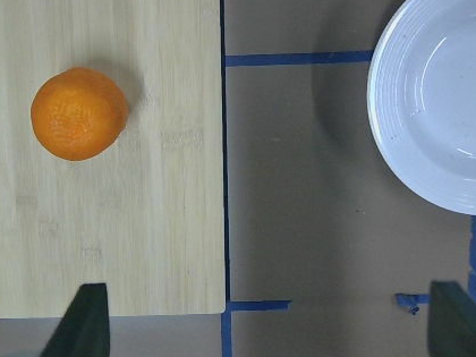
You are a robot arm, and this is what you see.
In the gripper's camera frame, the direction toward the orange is up.
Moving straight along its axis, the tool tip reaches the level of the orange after 24.4 centimeters.
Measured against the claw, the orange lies left.
